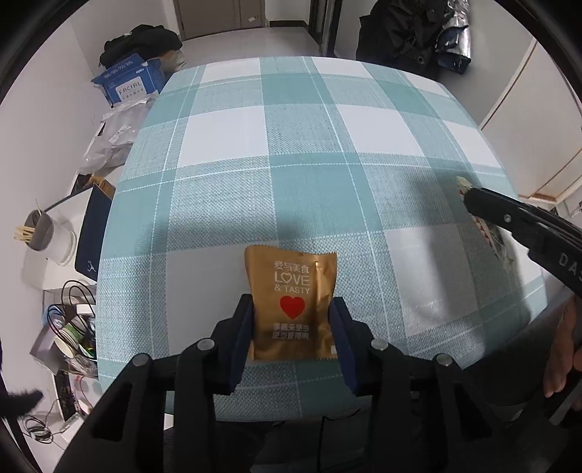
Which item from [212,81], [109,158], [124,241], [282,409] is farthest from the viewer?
[109,158]

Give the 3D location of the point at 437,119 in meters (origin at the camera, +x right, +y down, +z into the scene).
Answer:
(0.182, -0.159, 0.199)

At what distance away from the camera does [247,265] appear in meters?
0.115

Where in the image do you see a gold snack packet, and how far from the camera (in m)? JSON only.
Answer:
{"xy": [293, 304], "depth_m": 0.112}

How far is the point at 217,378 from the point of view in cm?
6.3

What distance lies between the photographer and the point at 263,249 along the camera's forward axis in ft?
0.384

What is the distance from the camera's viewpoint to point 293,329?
10.9cm

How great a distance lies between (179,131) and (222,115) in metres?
0.044

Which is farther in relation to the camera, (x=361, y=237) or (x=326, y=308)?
(x=361, y=237)

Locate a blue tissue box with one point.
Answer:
[127,82]

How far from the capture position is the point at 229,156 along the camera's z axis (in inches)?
6.28

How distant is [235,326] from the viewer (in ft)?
0.284

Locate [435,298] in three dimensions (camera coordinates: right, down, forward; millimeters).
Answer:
(101, 35, 129)

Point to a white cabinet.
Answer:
(538, 127)

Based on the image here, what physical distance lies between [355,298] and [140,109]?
40.09 inches

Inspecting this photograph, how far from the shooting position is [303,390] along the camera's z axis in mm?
108

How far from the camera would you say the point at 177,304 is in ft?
0.397

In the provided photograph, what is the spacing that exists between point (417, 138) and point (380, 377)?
0.218 metres

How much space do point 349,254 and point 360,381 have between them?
0.283 feet

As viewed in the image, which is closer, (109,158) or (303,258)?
(303,258)

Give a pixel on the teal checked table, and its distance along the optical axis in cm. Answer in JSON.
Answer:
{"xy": [276, 146], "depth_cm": 16.5}
